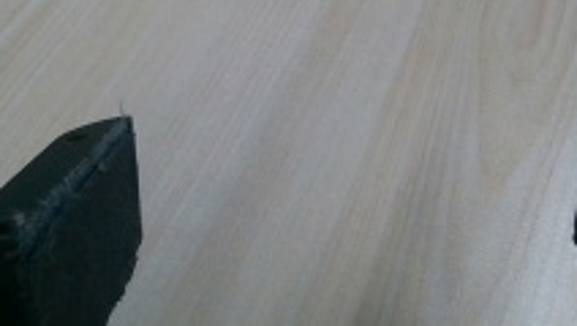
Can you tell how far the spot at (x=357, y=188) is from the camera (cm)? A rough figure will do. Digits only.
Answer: 16
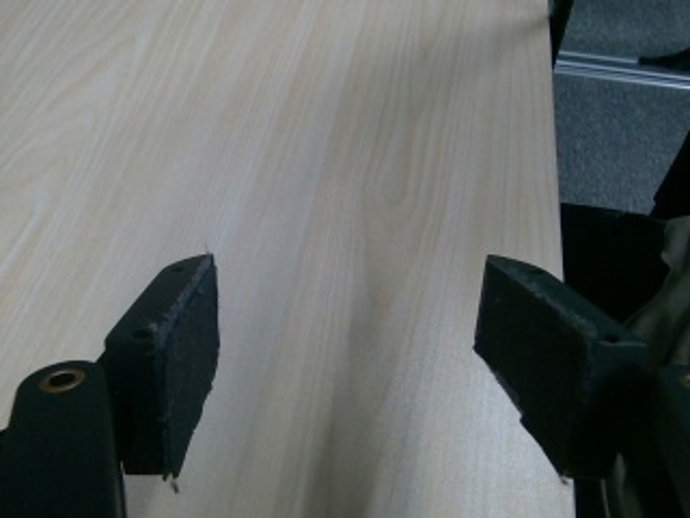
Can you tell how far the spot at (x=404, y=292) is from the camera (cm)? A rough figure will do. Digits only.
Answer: 19
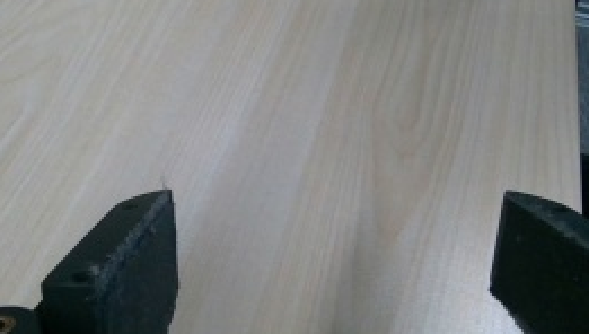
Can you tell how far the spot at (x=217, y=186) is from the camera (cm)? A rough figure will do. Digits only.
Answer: 19
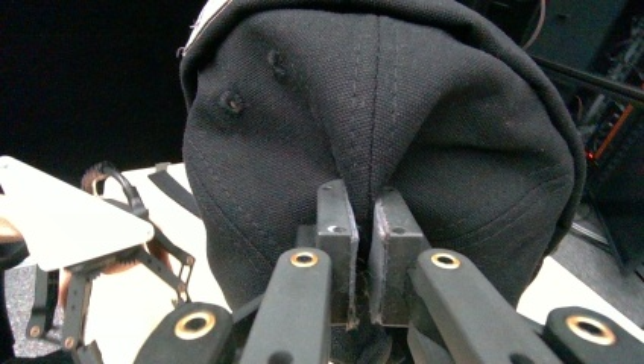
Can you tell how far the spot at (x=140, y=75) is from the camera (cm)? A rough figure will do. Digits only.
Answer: 103
